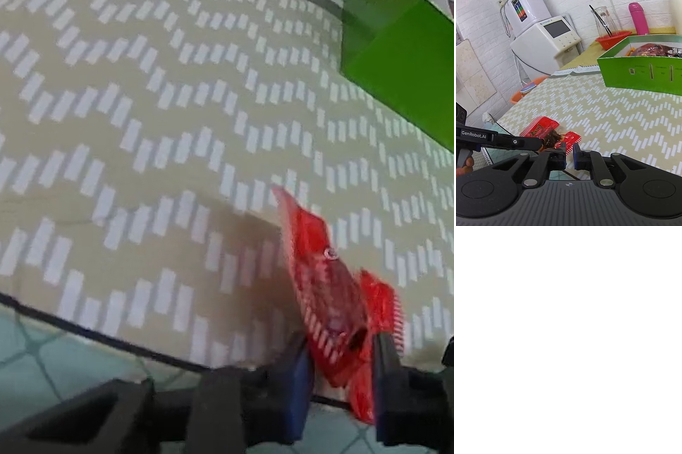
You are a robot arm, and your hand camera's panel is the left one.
Question: Which is further into the scene, the surface at 423,422 or the surface at 116,180?
Answer: the surface at 116,180

Question: which is deeper the surface at 409,74 or the red crinkled plastic snack packet located at 333,305
Answer: the surface at 409,74

Question: Could you estimate how far the beige zigzag-patterned tablecloth located at 33,66 is from the camera?
Answer: 17.7 centimeters

Question: Find the distance between the surface at 71,45 and the camera.
Answer: 19.2 centimeters

